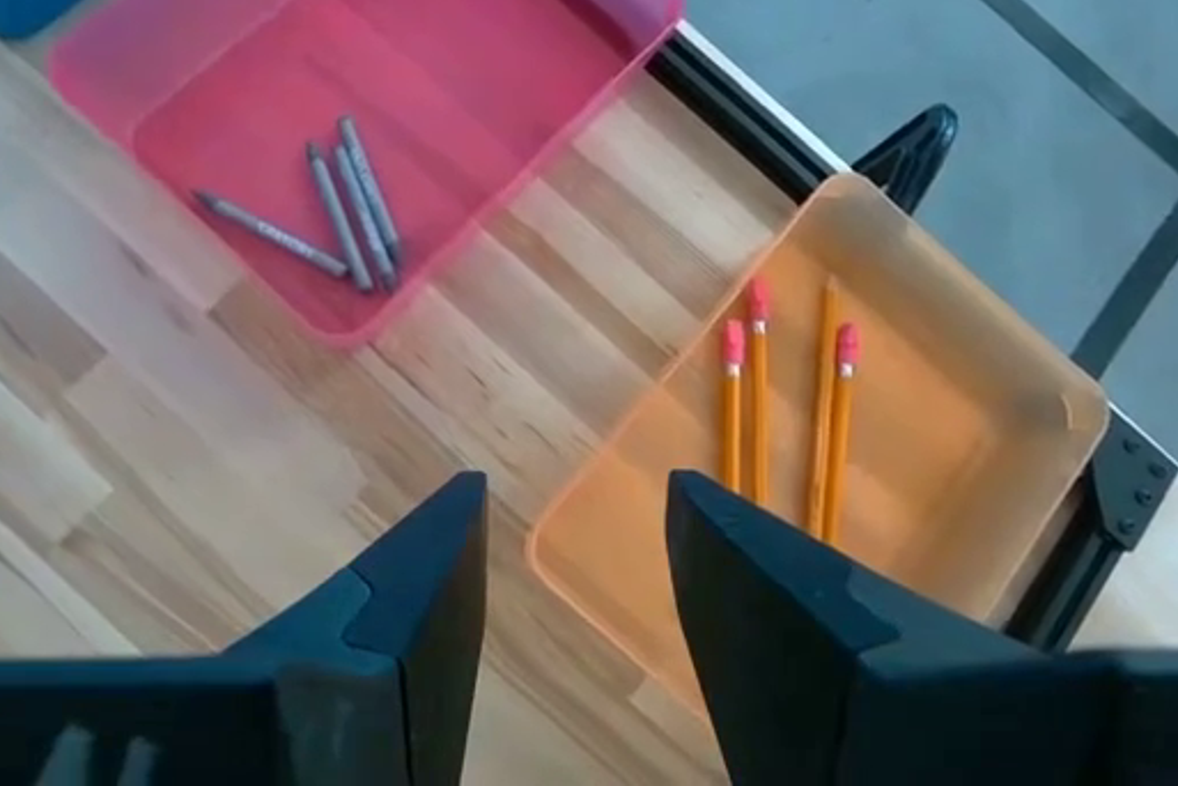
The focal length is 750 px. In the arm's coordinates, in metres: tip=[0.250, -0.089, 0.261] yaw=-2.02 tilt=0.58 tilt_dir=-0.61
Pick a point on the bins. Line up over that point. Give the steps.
Bins: at (961, 456)
Going straight down, the gripper lands at: (481, 522)
Gap right in the image ~ 0.274 m
Gap up in the image ~ 0.040 m
Image right, in the arm's axes = (cos(yaw), sin(yaw)) = (cos(-2.02), sin(-2.02)) = (-0.434, -0.901)
Image up, in the arm's axes = (-sin(yaw), cos(yaw)) = (0.901, -0.434)
Move = gap right * image right + gap up * image up = 0.274 * (-0.434, -0.901) + 0.040 * (0.901, -0.434) = (-0.083, -0.264) m
Target = tip + move = (0.250, -0.089) + (-0.083, -0.264) = (0.167, -0.353) m
Length of the move = sqrt((-0.083)**2 + (-0.264)**2) = 0.277 m
Lined up before the move (within 0.02 m)? 0.277 >= 0.02, so no
